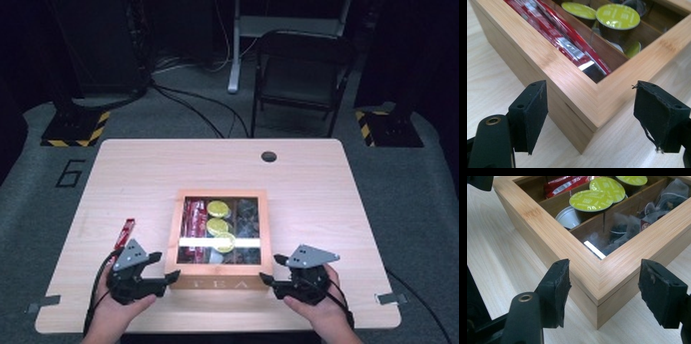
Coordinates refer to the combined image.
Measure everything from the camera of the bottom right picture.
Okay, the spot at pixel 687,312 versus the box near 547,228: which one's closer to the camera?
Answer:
spot at pixel 687,312
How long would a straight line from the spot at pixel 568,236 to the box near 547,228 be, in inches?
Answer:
0.9
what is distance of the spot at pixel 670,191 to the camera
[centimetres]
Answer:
19.5
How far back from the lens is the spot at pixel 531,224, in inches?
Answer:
6.0
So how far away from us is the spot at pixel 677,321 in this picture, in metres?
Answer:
0.068
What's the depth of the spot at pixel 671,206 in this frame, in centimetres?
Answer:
19.7
